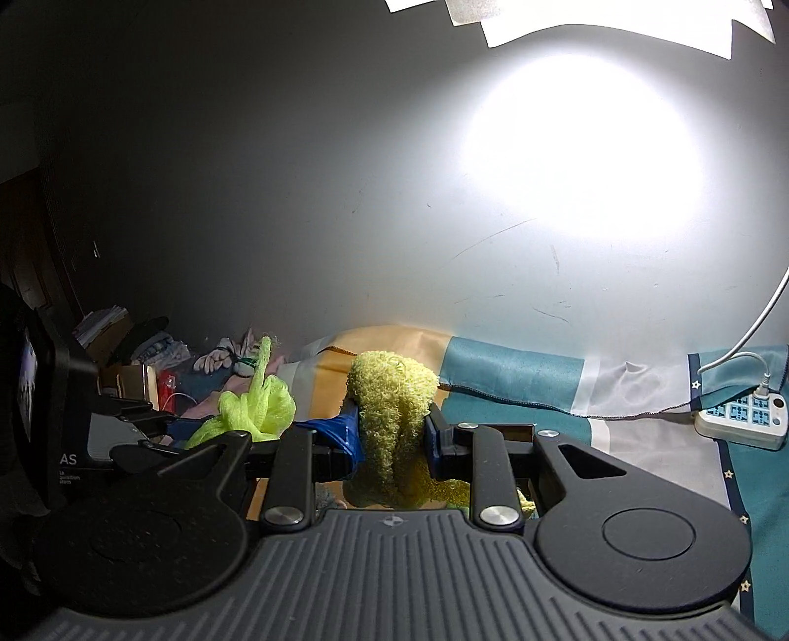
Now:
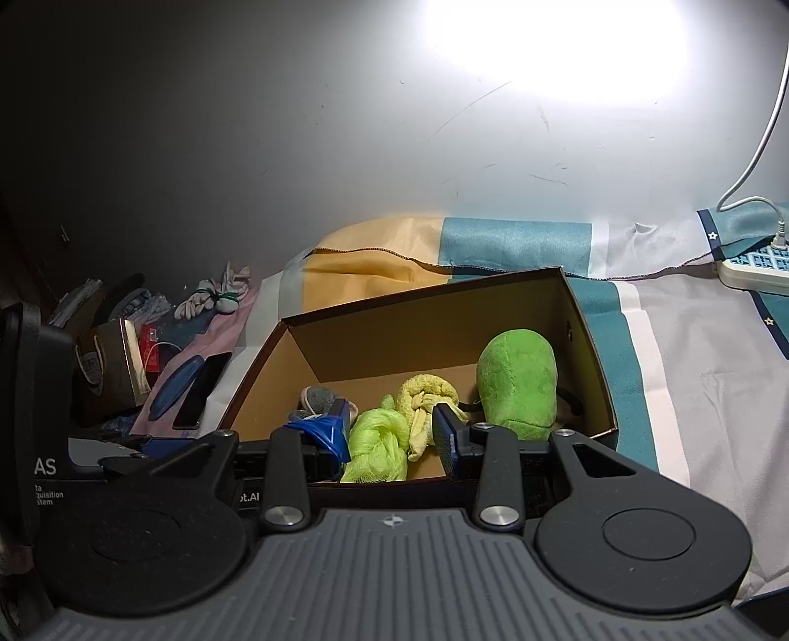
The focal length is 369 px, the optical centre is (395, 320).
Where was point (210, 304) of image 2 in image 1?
[228, 363]
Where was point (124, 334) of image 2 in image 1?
[145, 379]
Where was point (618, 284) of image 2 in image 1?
[594, 424]
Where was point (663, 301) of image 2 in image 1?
[631, 446]
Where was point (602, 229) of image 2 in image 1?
[594, 365]
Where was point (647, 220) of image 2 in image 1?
[638, 360]
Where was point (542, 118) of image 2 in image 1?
[554, 258]
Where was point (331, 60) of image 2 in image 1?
[366, 168]
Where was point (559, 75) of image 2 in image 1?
[577, 218]
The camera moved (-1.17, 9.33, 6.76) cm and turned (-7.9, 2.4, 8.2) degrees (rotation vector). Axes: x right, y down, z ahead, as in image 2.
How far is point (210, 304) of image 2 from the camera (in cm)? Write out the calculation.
Same point in image 1: (228, 363)
Lens distortion: too large to triangulate
Estimated depth ≈ 82.1 cm
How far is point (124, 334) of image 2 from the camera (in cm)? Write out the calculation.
Same point in image 1: (145, 379)
Lens distortion: too large to triangulate
Estimated depth ≈ 62.2 cm
